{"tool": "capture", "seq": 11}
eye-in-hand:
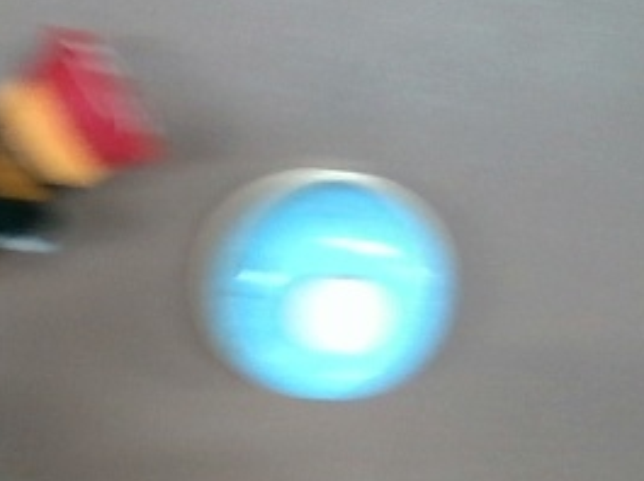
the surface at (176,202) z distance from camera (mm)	264
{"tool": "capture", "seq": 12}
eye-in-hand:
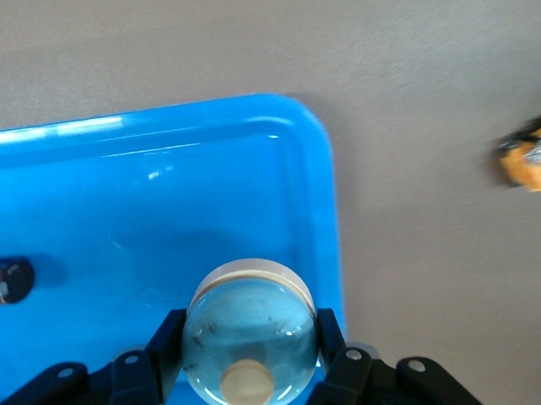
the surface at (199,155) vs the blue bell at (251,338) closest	blue bell at (251,338)
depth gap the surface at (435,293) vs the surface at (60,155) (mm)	33
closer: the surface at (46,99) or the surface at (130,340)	surface at (46,99)
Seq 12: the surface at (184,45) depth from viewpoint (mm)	193
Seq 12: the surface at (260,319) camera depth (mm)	124
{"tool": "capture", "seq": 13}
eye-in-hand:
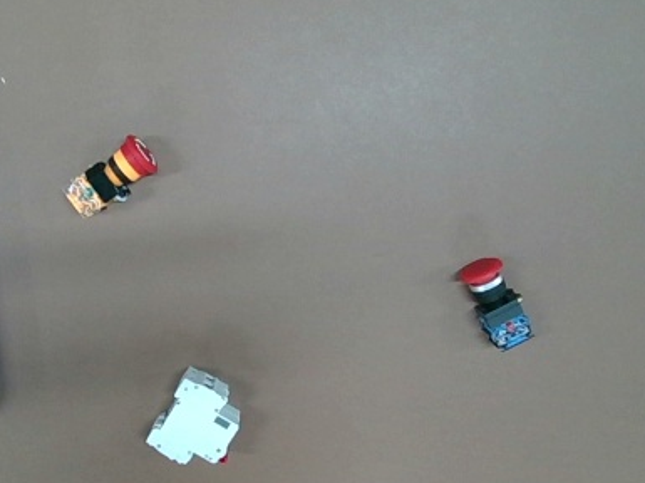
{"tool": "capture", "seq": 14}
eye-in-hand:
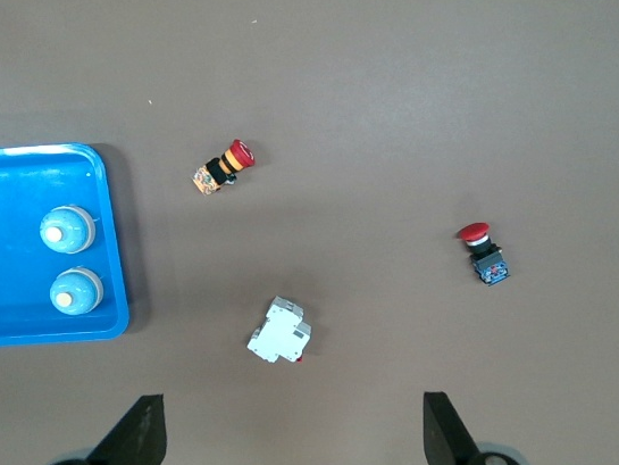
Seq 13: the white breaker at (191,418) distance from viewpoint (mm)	568
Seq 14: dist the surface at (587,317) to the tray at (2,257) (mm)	823
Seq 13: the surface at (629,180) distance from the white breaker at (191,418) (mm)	442
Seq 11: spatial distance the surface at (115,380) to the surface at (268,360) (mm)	59
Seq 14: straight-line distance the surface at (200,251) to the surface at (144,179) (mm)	121
